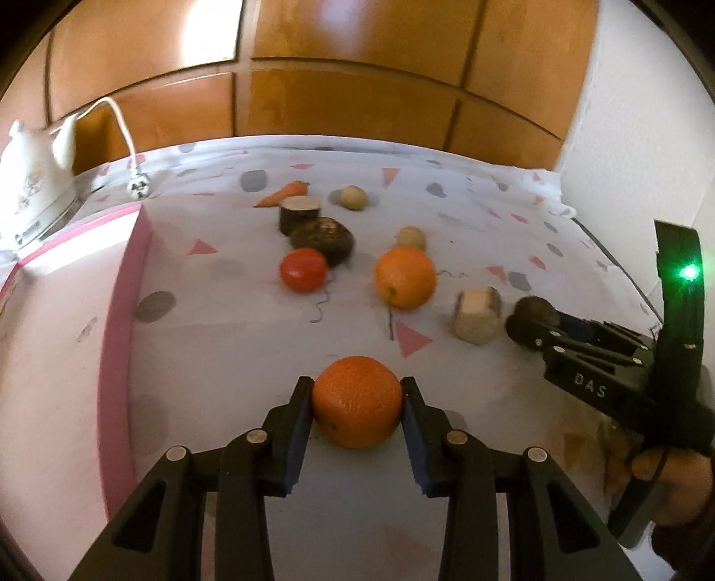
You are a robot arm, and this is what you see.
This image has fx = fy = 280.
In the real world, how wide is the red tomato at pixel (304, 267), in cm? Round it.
3 cm.
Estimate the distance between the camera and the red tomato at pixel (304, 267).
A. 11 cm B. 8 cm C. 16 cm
C
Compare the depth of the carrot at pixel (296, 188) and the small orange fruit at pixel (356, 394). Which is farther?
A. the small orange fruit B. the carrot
B
